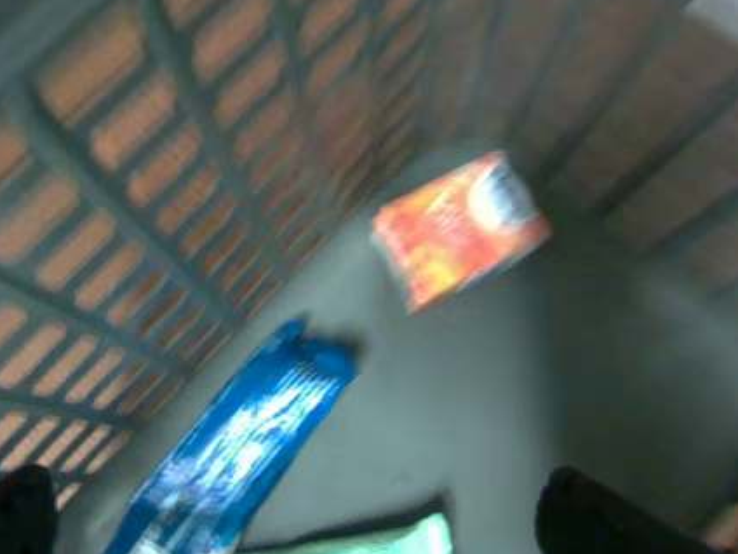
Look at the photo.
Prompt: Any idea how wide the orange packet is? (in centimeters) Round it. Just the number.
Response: 6

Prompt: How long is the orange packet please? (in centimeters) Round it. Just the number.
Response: 9

